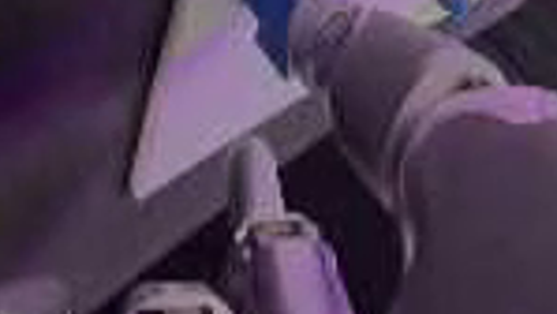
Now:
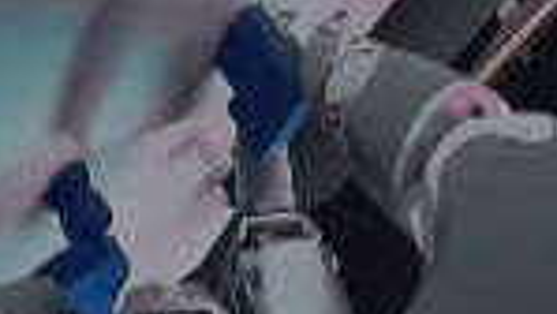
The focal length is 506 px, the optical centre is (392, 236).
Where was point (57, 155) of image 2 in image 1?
out of view
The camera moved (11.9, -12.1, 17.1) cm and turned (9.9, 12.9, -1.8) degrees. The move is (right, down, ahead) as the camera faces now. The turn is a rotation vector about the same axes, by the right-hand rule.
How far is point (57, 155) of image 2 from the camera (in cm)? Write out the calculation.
Same point in image 1: out of view, so can't triangulate
Depth: about 10.6 cm
